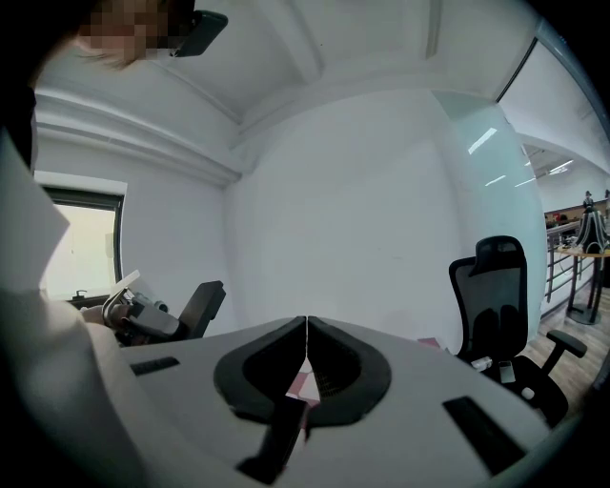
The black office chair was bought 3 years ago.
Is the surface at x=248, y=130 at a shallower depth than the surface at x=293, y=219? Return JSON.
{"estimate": false}
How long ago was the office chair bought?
The office chair was bought 3 years ago.
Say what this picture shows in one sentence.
A fisheye view from a gripper camera shows dark jaws in front, white walls behind, a window on the left and a black office chair on the right.
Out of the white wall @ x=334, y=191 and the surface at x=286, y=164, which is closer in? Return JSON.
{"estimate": "white wall @ x=334, y=191"}
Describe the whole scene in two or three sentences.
This is a wide fisheye view of a bright room with white walls, with the gripper's dark jaws at the bottom centre. A window and some grey and black equipment are on the left, and part of a person with a blurred face is at the top left. On the right there's a black office chair next to a glass panel, with a railing and another area beyond.
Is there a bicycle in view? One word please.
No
